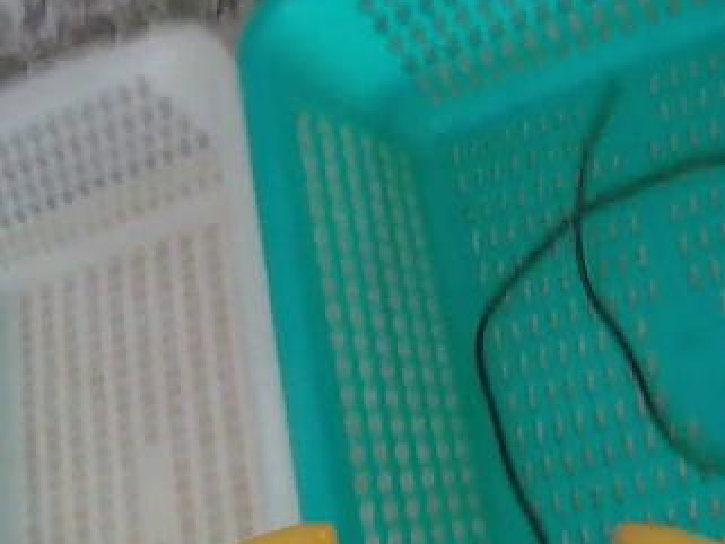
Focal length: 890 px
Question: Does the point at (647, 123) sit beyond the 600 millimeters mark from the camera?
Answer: no

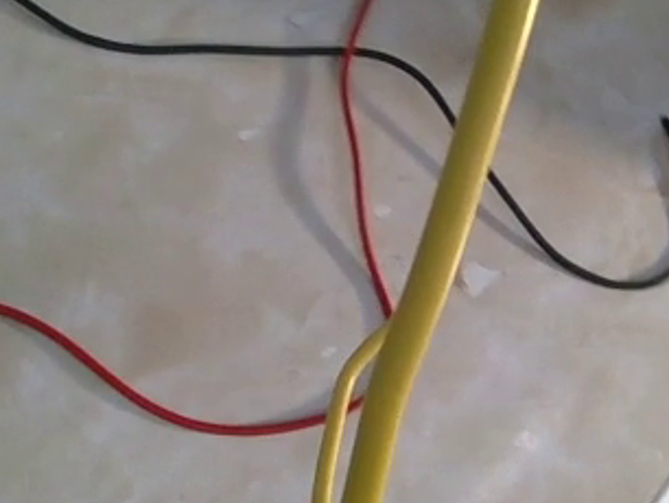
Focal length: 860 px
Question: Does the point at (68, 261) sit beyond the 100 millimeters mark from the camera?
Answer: yes

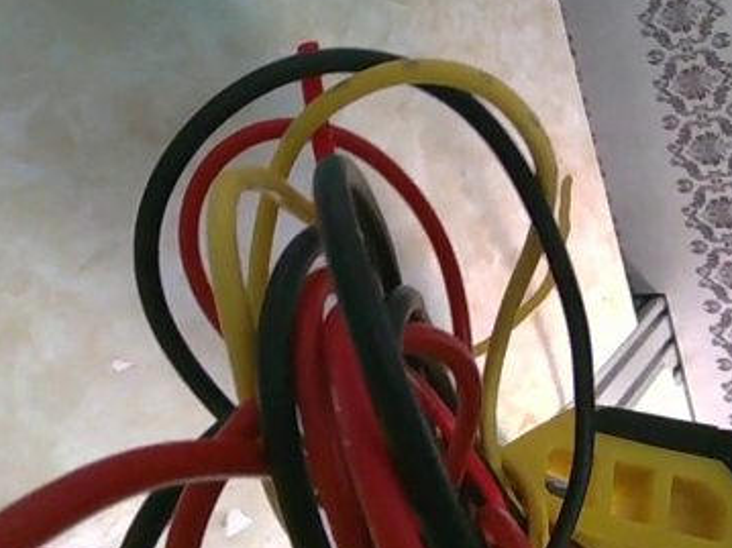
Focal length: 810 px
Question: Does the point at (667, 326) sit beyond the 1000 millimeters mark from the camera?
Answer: no

